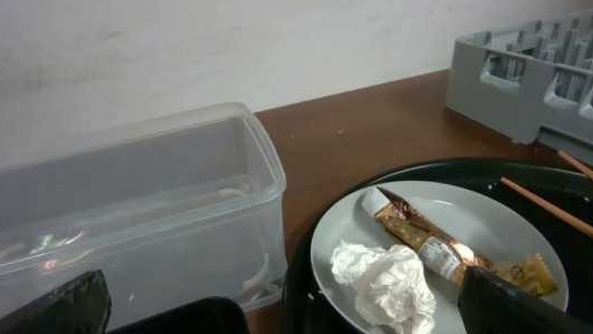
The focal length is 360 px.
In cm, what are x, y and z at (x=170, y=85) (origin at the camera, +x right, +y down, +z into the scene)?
(-20.3, -13.0, 57.1)

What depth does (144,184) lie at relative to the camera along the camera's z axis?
0.403 m

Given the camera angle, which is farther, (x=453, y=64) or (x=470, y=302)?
(x=453, y=64)

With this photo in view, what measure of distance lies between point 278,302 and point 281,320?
31 mm

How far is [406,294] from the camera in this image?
9.73 inches

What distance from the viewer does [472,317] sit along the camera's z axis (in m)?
0.091

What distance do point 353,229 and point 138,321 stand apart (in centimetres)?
19.7

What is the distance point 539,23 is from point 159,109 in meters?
0.626

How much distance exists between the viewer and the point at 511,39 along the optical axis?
575mm

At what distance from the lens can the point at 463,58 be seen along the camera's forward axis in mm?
523

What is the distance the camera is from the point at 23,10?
461mm

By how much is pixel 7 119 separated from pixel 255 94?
1.243 feet

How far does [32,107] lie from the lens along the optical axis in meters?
0.522

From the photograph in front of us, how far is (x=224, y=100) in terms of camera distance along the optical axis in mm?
613

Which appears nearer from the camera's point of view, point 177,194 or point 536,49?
point 177,194

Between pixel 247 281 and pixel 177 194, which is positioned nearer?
pixel 247 281

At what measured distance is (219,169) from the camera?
41.7cm

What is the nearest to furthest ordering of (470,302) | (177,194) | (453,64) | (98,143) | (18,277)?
1. (470,302)
2. (18,277)
3. (98,143)
4. (177,194)
5. (453,64)

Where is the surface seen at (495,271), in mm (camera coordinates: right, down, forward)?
(147, 77, 269)

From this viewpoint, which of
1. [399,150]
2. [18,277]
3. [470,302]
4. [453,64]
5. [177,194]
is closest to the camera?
[470,302]

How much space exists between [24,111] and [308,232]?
0.479 metres

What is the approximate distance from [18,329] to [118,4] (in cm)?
54.0

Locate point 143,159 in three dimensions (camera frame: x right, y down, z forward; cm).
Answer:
(-16.6, -0.8, 38.7)
